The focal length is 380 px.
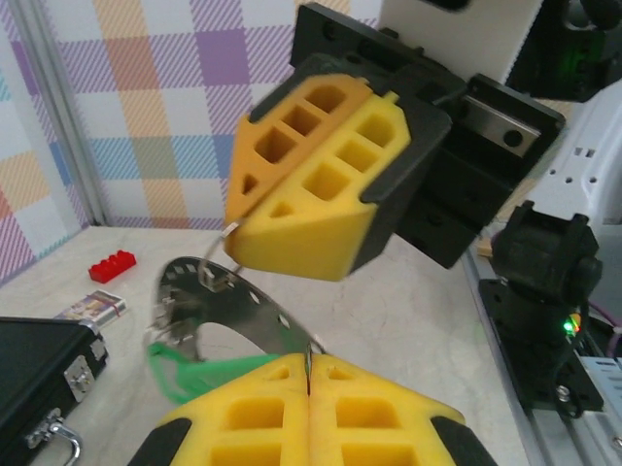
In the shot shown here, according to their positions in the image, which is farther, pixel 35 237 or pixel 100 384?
pixel 35 237

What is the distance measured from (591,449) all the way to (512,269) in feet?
0.525

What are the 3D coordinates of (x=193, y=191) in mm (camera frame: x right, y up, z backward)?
(-232, 89, -793)

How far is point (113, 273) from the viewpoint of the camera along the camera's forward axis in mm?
596

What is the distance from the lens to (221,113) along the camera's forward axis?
70.8 cm

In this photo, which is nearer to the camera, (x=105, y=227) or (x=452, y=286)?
(x=452, y=286)

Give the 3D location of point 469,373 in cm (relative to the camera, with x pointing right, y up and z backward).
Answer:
(17.1, -14.4, -39.3)

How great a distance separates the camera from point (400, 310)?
19.24 inches

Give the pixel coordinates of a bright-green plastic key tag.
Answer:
(195, 374)

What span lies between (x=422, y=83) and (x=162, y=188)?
764 mm

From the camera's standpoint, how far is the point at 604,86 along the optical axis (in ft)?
0.688

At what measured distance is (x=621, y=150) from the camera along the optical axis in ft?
1.120

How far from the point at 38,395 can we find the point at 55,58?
25.08 inches

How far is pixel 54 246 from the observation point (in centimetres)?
74.6

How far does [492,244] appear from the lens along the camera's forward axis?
1.307 feet

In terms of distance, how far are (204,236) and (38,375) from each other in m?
0.392

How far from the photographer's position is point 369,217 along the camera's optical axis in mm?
103
